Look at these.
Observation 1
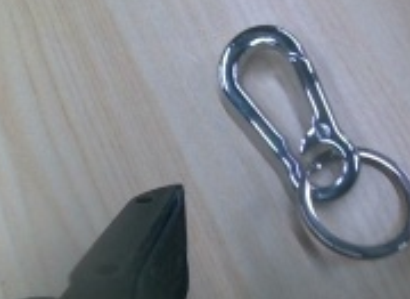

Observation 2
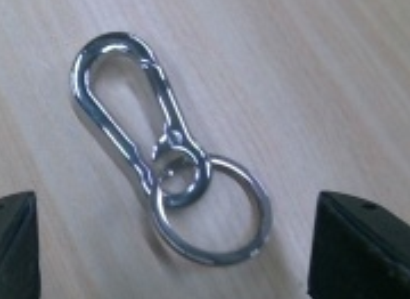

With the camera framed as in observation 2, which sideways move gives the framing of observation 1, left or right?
left
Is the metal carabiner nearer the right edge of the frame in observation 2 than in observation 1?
no
